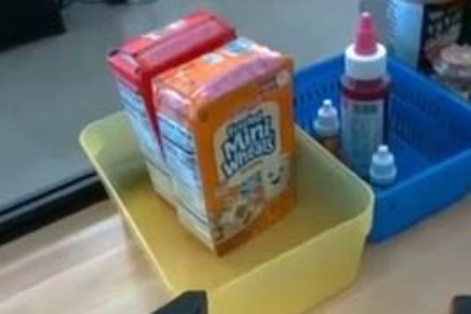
Cutting the print down the middle and keeping only the left piece, would you still have most of the slotted blue basket at [443, 140]?
no

To slide the slotted blue basket at [443, 140] toward the centre of the photo, which side of it should I push, right or left?
right

